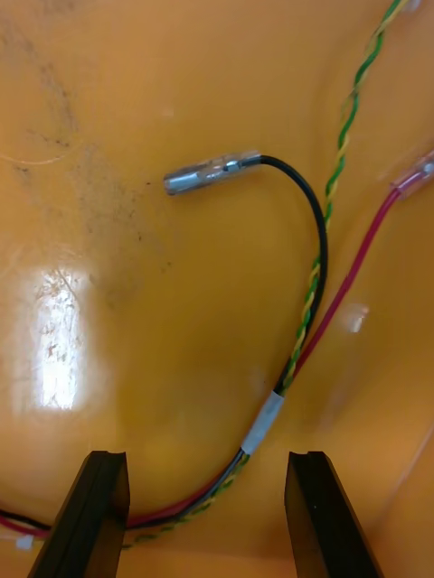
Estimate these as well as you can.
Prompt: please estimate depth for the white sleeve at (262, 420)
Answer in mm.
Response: Approx. 109 millimeters.

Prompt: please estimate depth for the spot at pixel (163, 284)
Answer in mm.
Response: Approx. 94 millimeters.

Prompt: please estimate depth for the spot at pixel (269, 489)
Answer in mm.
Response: Approx. 125 millimeters.

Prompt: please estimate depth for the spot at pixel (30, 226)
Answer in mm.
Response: Approx. 87 millimeters.

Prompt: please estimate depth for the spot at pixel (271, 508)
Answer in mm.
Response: Approx. 129 millimeters.

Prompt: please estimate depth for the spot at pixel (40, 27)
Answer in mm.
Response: Approx. 72 millimeters.

